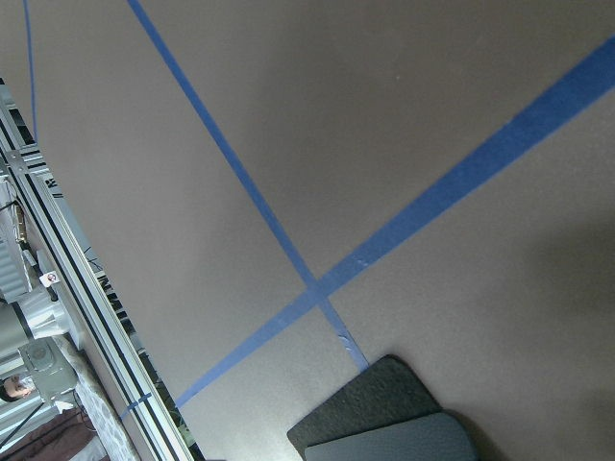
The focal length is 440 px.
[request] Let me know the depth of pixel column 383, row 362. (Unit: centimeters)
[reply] 21.0 cm.
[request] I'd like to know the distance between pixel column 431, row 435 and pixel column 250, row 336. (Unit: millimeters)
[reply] 152 mm.
